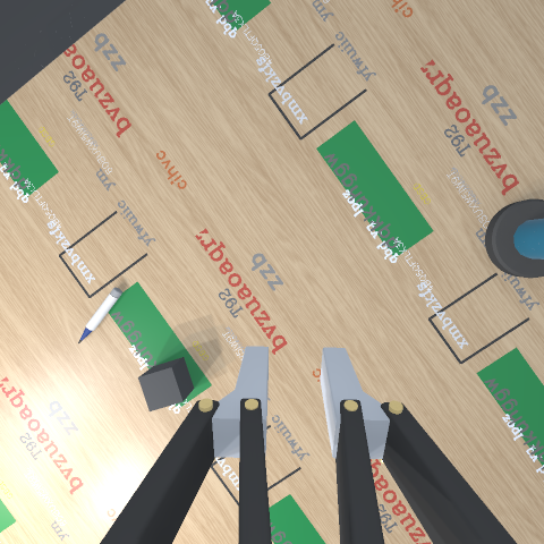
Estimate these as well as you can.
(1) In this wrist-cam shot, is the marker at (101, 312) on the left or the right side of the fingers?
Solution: Should be left.
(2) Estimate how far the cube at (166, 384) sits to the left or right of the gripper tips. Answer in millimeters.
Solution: Should be 139 millimeters left.
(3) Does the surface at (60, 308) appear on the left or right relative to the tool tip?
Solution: For the surface at (60, 308), it's left.
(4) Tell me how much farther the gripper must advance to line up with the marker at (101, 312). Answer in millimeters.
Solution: Looks like 282 millimeters.
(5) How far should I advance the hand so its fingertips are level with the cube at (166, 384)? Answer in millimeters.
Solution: Around 217 millimeters forward.
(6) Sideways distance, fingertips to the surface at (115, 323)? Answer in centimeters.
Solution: 21.8 centimeters left to line up with the surface at (115, 323).
